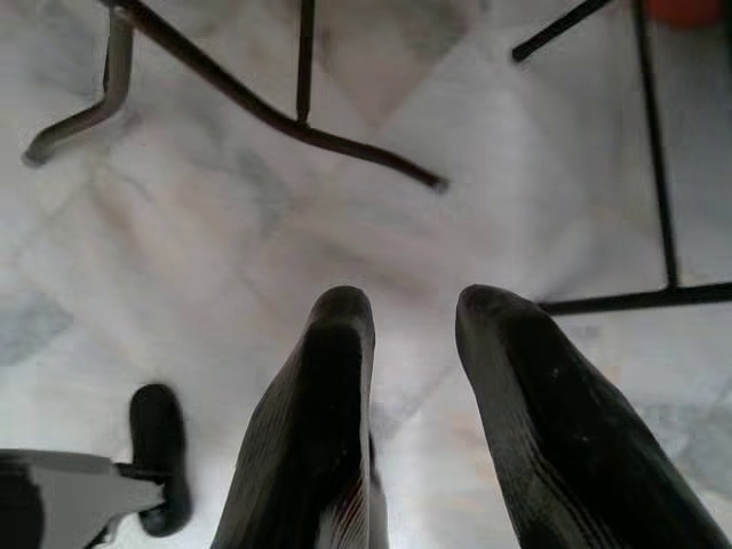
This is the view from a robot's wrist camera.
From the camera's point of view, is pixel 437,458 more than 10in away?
Yes
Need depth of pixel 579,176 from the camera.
About 78.3cm.
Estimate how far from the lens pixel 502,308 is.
I'd estimate 8.0cm.
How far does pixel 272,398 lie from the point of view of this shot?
Estimated at 6.6cm.
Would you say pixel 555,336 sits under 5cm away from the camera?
No
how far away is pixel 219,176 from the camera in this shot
70.6cm from the camera.
